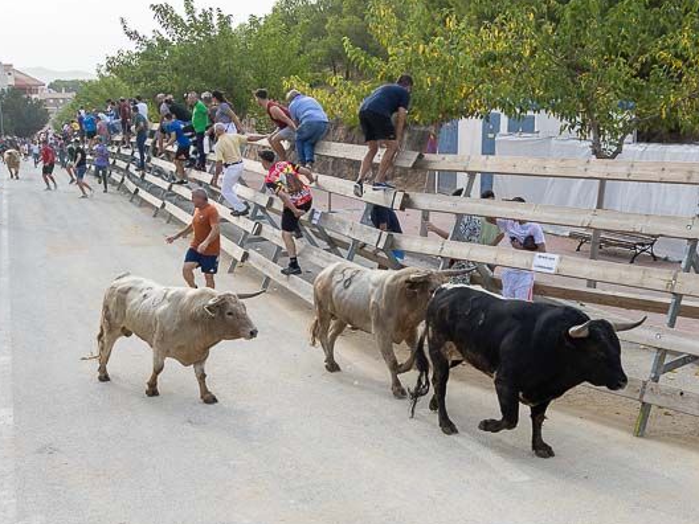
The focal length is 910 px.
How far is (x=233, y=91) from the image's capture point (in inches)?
1439

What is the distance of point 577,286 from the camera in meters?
15.0

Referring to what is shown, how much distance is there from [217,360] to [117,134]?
2526 cm

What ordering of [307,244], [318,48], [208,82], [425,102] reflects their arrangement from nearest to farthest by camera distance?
1. [307,244]
2. [425,102]
3. [208,82]
4. [318,48]

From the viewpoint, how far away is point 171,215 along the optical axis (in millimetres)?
25268

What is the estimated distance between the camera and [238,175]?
693 inches

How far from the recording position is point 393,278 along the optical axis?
9779 mm

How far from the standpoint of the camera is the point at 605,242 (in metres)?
19.7

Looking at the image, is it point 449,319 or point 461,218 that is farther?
point 461,218

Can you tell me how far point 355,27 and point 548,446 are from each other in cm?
4647

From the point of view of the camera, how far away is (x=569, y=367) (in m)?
7.58

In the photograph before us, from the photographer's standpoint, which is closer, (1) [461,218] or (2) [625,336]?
(2) [625,336]

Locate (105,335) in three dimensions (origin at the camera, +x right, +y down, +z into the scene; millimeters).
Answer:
(-2695, 832, 10315)

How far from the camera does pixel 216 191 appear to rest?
20.9 metres

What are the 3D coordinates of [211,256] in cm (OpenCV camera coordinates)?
(-199, -7, 1348)

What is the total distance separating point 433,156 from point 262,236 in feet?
17.1

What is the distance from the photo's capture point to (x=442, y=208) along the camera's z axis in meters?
11.2

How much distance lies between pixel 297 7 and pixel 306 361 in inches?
2034

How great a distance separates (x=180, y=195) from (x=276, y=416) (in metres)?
17.1

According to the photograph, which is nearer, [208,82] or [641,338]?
[641,338]

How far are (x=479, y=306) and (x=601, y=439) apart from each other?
168 centimetres

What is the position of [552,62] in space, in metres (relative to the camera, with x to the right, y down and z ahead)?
(4.19, -4.06, 18.76)

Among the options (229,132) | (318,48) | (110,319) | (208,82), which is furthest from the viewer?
(318,48)
